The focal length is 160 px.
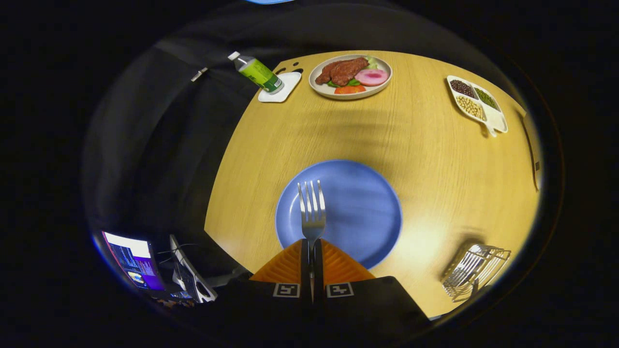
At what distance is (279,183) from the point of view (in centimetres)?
32.3

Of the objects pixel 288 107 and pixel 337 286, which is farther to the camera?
pixel 288 107

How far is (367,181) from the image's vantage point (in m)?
0.233

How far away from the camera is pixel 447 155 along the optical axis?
0.621 ft

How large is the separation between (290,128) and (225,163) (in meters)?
0.249

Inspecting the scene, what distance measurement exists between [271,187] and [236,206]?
13.1cm

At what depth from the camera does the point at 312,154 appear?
0.303 m

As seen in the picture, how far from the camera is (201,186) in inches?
28.26

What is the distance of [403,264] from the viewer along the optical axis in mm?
184

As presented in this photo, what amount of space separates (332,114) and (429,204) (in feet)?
0.883

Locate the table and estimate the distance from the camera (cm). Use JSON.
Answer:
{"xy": [425, 159], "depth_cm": 20.8}

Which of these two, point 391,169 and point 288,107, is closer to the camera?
point 391,169

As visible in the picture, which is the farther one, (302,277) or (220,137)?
(220,137)

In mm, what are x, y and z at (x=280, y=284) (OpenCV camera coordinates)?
(-17, 63, 65)

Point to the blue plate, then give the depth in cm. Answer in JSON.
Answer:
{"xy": [368, 212], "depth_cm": 22.6}

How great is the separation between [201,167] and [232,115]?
0.367 metres

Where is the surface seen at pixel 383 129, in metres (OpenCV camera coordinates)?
(0.125, -0.105, 0.250)

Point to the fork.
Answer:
(312, 212)

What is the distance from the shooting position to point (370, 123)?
26.3 cm

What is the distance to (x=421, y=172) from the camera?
20.8cm
